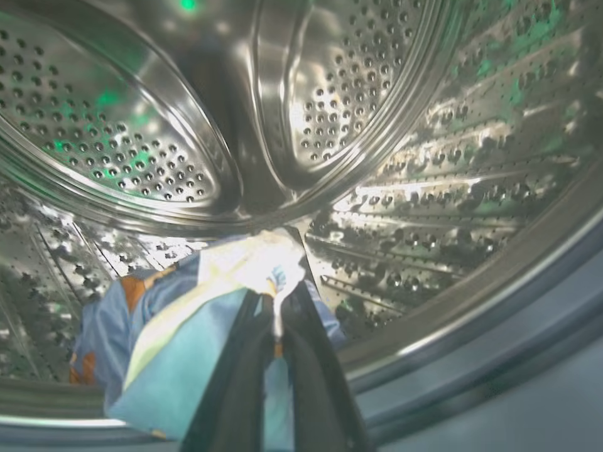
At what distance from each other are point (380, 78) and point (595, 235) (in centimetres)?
26.2

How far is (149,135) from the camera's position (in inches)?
13.21

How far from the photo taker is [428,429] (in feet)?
0.393

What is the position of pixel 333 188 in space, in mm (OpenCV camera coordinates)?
(38, -45, 377)

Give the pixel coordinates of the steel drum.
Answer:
[72, 125]

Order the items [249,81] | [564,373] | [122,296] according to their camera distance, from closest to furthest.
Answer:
[564,373] → [122,296] → [249,81]

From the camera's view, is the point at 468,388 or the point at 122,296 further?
the point at 122,296

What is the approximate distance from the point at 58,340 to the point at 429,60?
0.404m

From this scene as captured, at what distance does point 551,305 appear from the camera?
11.9cm

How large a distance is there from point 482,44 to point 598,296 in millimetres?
233

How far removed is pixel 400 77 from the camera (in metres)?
0.315

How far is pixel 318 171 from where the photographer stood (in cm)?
38.2

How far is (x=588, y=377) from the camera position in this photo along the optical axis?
0.100 m

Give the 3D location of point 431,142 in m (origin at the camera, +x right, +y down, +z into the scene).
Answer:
(0.124, -0.080, 0.302)

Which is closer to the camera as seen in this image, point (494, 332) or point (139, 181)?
point (494, 332)

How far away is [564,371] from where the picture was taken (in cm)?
10.5

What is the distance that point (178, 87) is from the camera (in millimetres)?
306

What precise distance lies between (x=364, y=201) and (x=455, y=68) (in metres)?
0.149
